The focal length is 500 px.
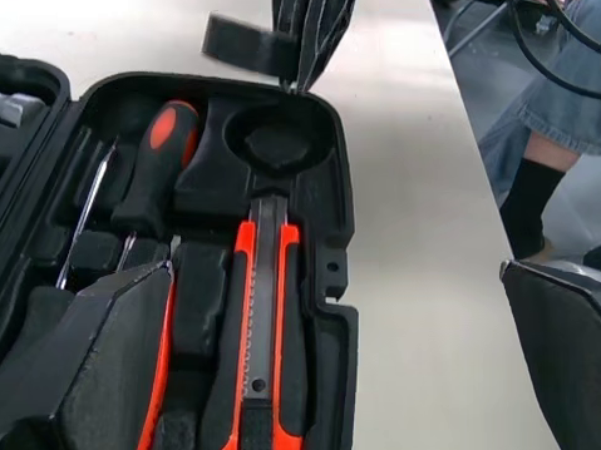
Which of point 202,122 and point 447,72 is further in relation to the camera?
point 447,72

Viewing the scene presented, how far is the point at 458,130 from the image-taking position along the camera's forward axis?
1.067ft

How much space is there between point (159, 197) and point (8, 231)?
64 mm

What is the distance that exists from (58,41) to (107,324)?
310mm

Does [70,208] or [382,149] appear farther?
[382,149]

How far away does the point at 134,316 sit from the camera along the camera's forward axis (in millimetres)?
81

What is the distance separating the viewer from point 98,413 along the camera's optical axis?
0.07 meters

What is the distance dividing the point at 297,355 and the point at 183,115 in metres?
0.14

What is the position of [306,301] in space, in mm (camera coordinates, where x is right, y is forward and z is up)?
(3, 203, -32)

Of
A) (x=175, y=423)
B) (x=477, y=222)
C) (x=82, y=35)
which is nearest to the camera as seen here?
(x=175, y=423)

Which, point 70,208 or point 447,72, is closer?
point 70,208

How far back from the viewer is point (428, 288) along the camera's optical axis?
9.38 inches

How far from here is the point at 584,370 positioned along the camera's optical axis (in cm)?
7.4

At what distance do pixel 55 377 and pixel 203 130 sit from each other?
0.701ft

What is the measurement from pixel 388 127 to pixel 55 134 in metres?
0.19

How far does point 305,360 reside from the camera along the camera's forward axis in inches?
7.52

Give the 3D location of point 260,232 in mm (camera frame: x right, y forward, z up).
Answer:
(-18, 226, -4)

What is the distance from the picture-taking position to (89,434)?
0.207 ft

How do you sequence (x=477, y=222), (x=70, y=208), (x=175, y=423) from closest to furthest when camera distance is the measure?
1. (x=175, y=423)
2. (x=70, y=208)
3. (x=477, y=222)

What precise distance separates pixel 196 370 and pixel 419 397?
0.303 feet

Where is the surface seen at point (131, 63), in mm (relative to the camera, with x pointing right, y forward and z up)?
(-107, 318, 102)

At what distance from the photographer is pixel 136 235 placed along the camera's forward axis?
21.5 cm

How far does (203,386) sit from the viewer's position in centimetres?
18.7
